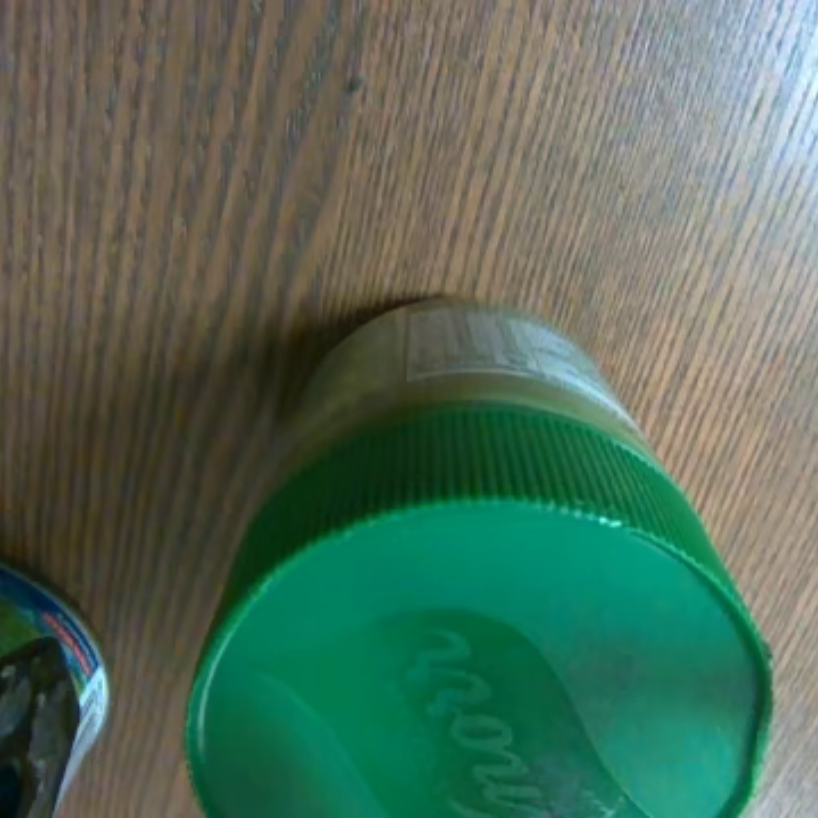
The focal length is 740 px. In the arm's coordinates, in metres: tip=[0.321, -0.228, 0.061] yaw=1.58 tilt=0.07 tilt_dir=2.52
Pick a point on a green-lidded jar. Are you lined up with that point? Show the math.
Green-lidded jar: pixel (489, 655)
Where the gripper would land: (457, 677)
Offset right in the picture ≈ 0.003 m
Offset up in the picture ≈ 0.015 m
Picture right, in the arm's axes = (cos(yaw), sin(yaw)) = (cos(1.58), sin(1.58)) = (-0.009, 1.000)
Picture up, in the arm's axes = (-sin(yaw), cos(yaw)) = (-1.000, -0.009)
Move = offset right · picture right + offset up · picture up = 0.003 · (-0.009, 1.000) + 0.015 · (-1.000, -0.009) = (-0.015, 0.003) m
New position = tip + move = (0.321, -0.228) + (-0.015, 0.003) = (0.306, -0.225) m
Distance to move = √((-0.015)² + 0.003²) = 0.015 m
Lined up (within 0.02 m)? 0.015 < 0.02, so yes
